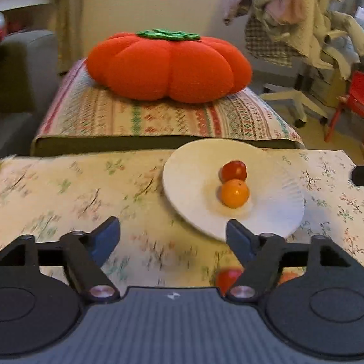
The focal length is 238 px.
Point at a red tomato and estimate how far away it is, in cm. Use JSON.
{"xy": [232, 171], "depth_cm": 35.0}
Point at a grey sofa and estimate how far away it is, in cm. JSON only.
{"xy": [11, 84], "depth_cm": 41.4}
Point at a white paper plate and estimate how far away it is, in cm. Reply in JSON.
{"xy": [195, 185], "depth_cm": 34.7}
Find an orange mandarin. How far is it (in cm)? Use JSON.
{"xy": [233, 194], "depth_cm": 32.2}
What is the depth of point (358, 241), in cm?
30.4
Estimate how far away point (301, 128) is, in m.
1.296
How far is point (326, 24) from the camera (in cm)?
90.7
